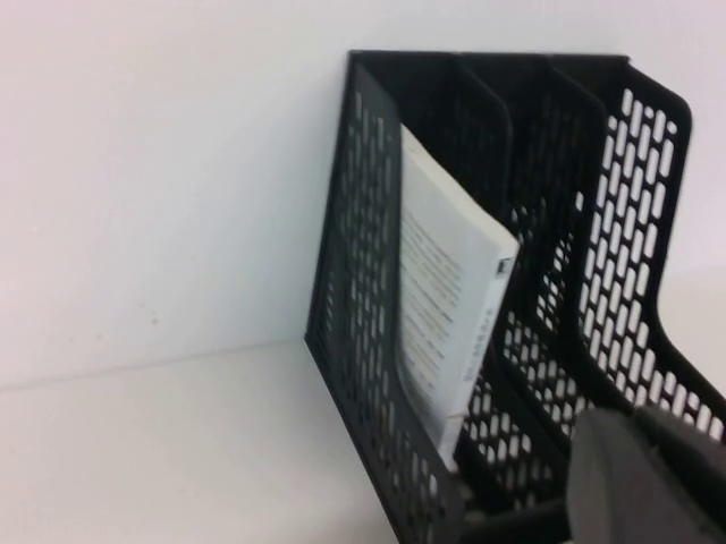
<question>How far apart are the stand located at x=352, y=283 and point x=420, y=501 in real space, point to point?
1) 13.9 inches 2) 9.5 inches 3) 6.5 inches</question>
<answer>3)</answer>
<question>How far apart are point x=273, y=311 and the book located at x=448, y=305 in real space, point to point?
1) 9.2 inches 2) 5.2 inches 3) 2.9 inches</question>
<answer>1)</answer>
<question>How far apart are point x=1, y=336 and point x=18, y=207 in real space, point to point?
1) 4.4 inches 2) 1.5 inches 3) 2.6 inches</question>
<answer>1)</answer>
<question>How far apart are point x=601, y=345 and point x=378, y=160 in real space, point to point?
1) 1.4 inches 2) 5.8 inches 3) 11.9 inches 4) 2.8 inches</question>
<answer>3)</answer>
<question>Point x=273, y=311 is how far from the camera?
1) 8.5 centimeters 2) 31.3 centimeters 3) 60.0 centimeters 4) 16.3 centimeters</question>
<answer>3)</answer>
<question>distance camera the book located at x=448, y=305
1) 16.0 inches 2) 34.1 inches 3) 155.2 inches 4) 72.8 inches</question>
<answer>1)</answer>
